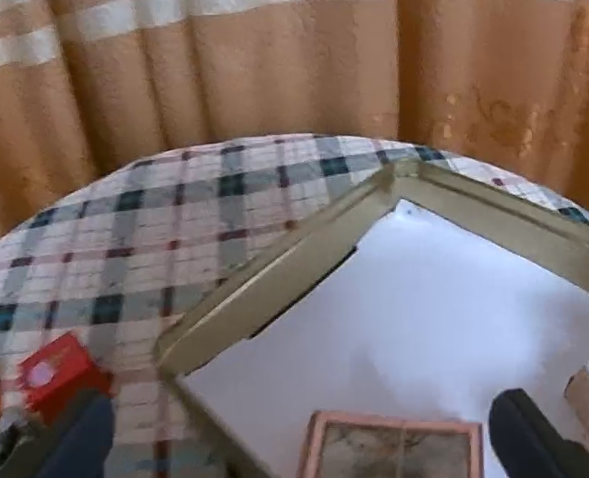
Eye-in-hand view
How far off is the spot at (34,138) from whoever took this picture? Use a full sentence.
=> The range from the camera to the spot at (34,138) is 0.481 m.
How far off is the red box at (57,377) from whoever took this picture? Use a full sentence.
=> The range from the camera to the red box at (57,377) is 0.200 m.
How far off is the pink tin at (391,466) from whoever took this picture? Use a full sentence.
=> The range from the camera to the pink tin at (391,466) is 0.158 m.
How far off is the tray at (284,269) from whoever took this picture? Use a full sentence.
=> The range from the camera to the tray at (284,269) is 0.241 m.
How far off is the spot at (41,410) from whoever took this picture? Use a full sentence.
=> The range from the camera to the spot at (41,410) is 0.194 m.
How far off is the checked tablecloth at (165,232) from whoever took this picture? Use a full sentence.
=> The range from the camera to the checked tablecloth at (165,232) is 0.325 m.
